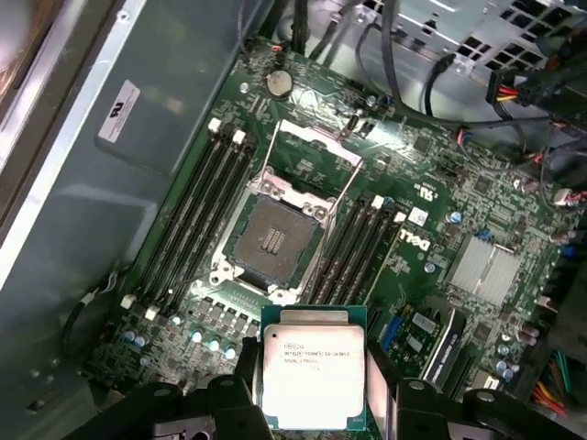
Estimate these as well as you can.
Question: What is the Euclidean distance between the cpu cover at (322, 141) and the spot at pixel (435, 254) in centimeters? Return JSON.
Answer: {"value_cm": 13.2}

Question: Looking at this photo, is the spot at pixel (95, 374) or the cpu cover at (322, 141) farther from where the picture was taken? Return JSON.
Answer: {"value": "spot at pixel (95, 374)"}

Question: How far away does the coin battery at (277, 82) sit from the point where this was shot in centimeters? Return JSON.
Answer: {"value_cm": 28.0}

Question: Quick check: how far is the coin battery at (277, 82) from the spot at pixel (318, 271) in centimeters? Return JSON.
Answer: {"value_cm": 15.0}

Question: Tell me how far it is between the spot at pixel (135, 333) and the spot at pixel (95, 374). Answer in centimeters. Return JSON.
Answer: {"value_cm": 4.6}

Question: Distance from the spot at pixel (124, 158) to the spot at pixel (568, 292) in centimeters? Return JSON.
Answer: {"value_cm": 31.9}

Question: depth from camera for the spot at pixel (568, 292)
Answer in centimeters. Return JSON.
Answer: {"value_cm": 26.9}

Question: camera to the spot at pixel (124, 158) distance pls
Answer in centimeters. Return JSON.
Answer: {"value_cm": 19.9}

